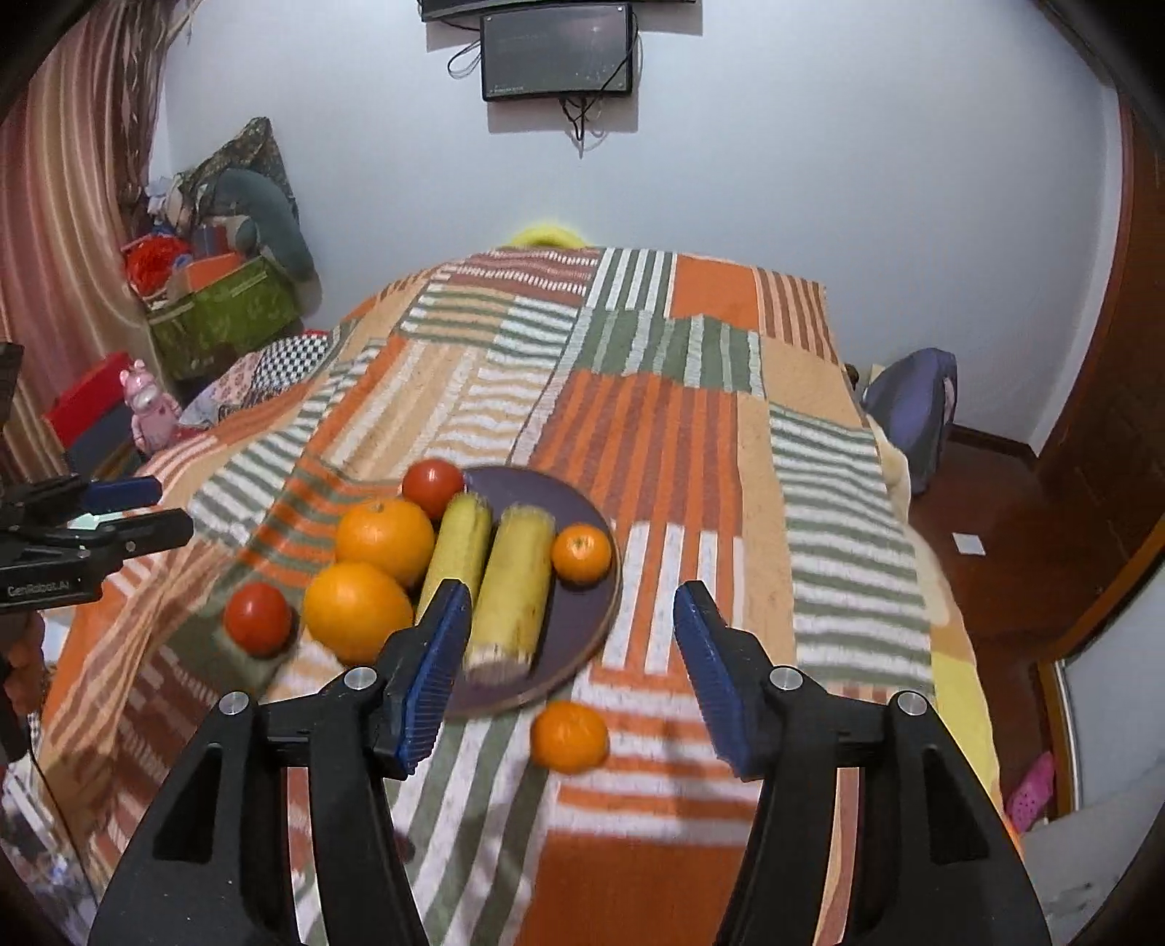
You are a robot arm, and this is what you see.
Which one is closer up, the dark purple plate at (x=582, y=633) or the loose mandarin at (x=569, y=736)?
loose mandarin

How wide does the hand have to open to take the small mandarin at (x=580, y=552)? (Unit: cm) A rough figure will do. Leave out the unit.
4

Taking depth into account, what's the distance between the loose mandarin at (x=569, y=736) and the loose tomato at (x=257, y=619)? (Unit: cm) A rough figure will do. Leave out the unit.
20

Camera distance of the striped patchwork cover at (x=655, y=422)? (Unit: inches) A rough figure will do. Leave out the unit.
16

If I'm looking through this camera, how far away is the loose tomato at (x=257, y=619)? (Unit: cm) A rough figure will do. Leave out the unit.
22

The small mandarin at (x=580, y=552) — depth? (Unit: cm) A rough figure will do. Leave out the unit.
25

